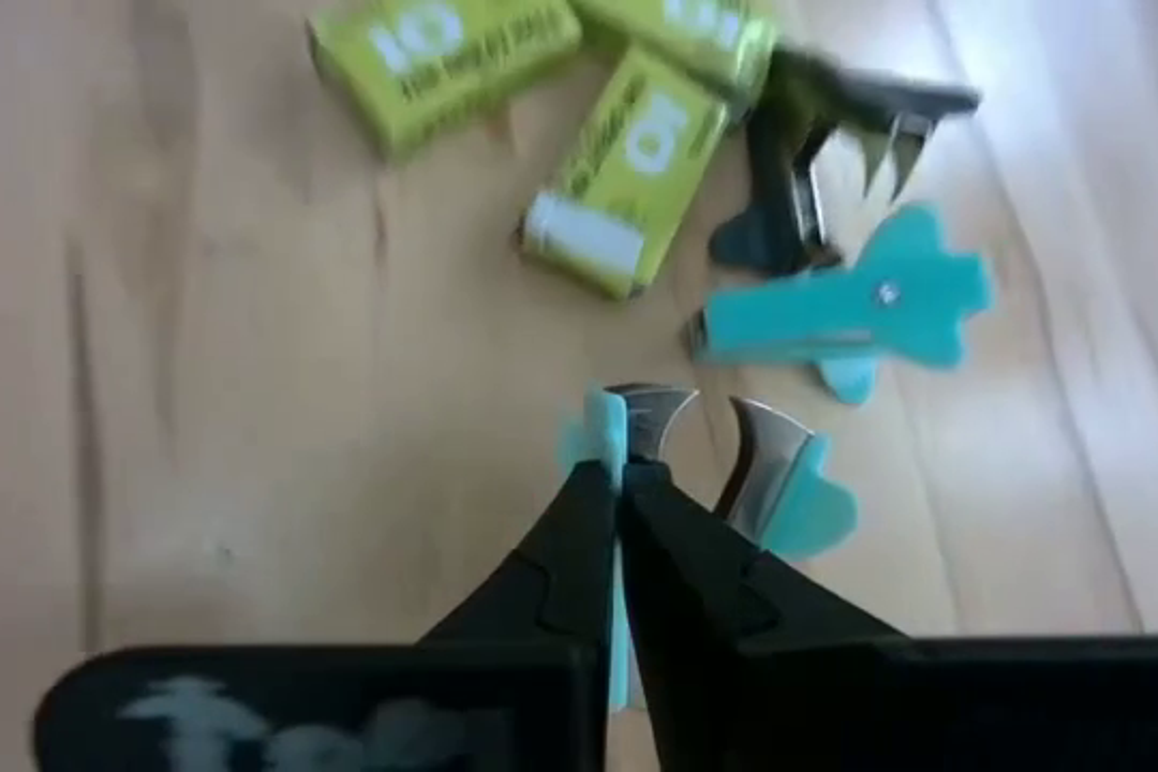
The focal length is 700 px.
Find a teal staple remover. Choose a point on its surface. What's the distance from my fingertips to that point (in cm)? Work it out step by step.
Where the fingertips would meet: at (632, 505), depth ≈ 10.9 cm
Teal staple remover: at (835, 318), depth ≈ 13.5 cm
Ahead = object depth − fingertip depth = 13.5 − 10.9 = 2.6 cm
Right of the fingertips ≈ 4.2 cm
Down from the fingertips ≈ -3.2 cm
Total distance = √(ahead² + right² + down²) = √(2.6² + 4.2² + (-3.2)²) = 5.9 cm
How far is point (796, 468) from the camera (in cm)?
13.8
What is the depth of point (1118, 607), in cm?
17.7
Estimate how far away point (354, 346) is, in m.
0.138
